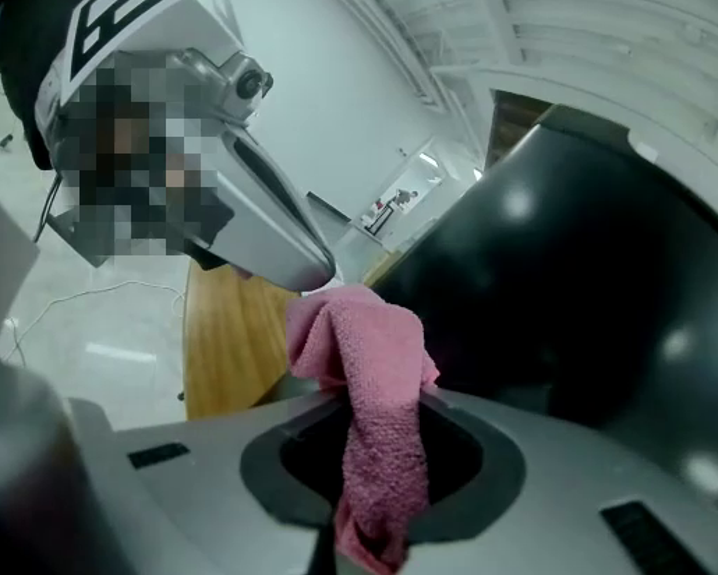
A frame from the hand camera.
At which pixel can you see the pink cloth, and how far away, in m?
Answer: column 367, row 363, 0.1 metres
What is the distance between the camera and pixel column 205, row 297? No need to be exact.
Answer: 0.3 metres.
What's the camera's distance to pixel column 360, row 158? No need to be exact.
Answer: Estimated at 2.9 metres.
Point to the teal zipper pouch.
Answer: I don't see the teal zipper pouch anywhere in the frame.
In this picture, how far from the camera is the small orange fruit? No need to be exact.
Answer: I can't find the small orange fruit in this picture.
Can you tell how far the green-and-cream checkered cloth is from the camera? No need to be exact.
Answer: I don't see any green-and-cream checkered cloth in this image.
